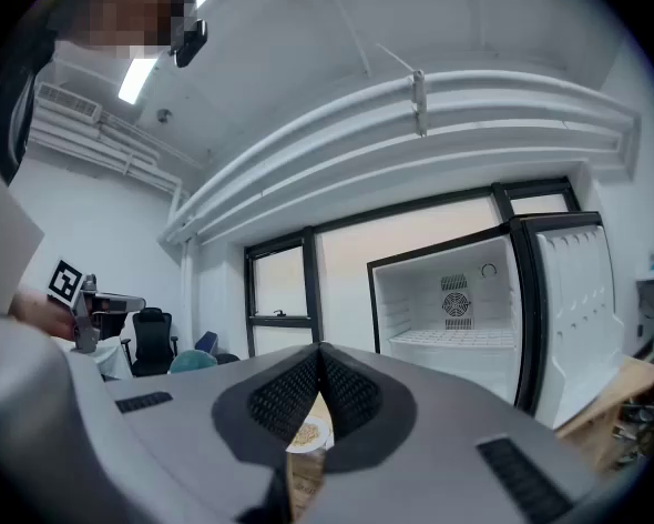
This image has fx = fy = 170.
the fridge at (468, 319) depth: 0.43 metres
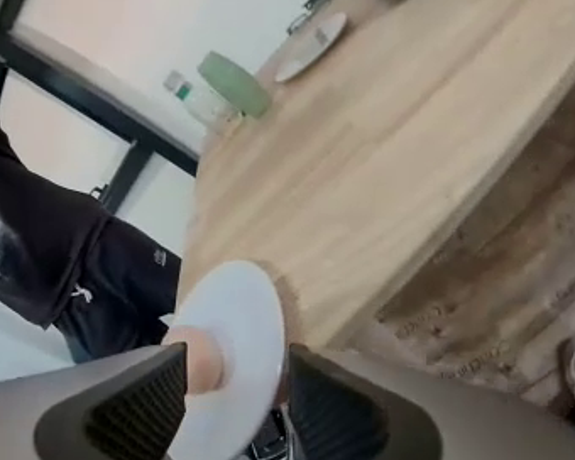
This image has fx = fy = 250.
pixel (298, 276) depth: 0.16 metres
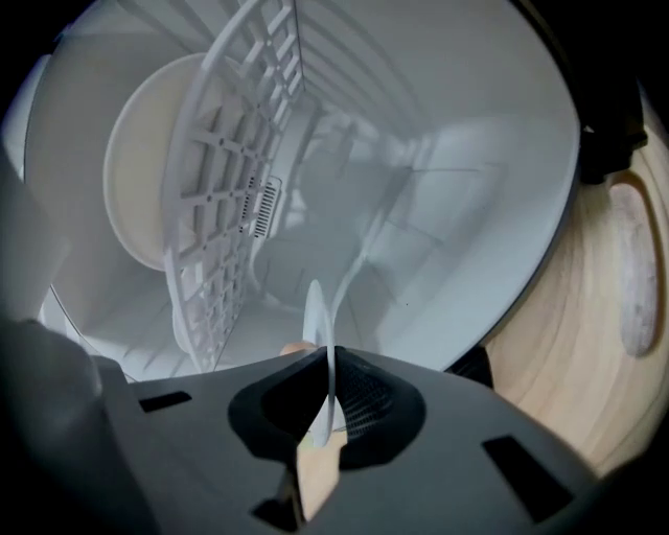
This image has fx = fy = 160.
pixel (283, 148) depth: 0.18 metres
